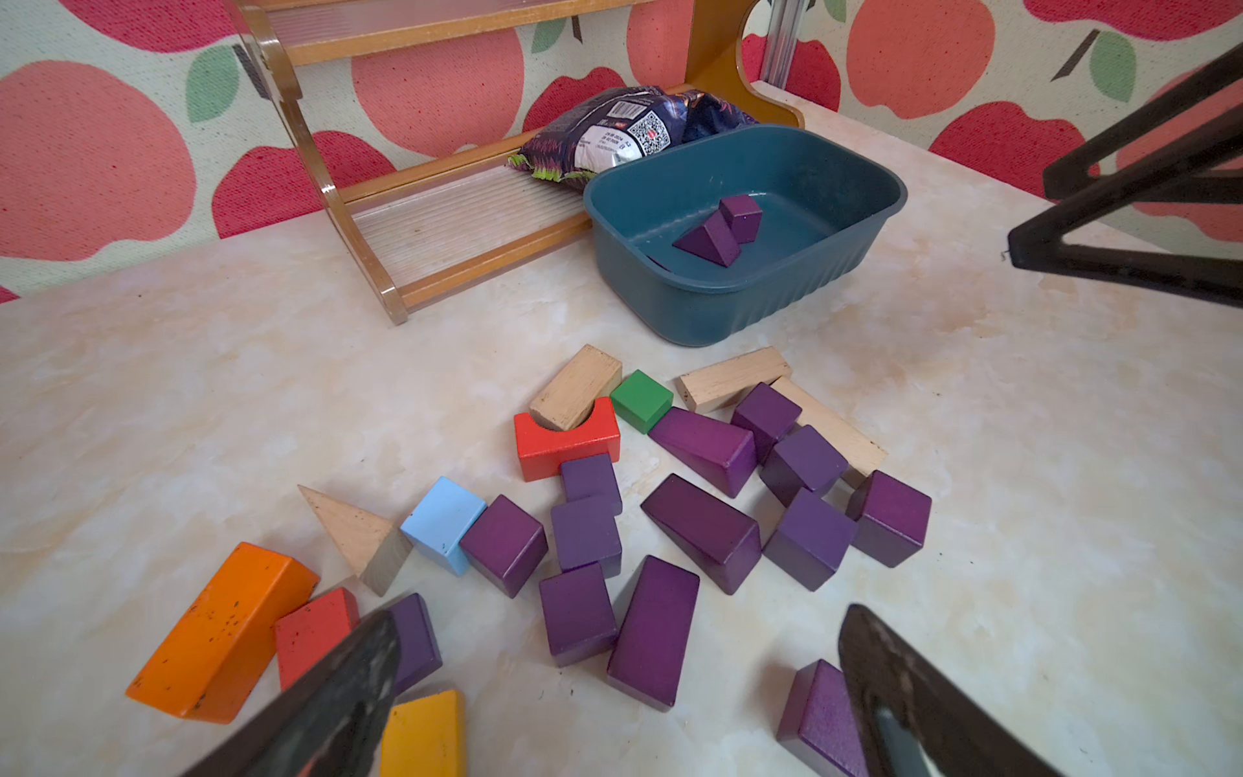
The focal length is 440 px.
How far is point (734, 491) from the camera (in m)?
0.249
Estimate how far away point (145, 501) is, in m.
0.246
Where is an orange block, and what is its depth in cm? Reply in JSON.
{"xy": [196, 681], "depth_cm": 17.1}
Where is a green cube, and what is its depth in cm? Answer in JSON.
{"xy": [641, 397], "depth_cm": 27.7}
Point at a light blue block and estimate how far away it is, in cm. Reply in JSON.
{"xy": [447, 513], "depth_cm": 21.4}
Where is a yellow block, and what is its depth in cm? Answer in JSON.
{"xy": [425, 735], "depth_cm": 17.1}
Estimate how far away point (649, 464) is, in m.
0.265
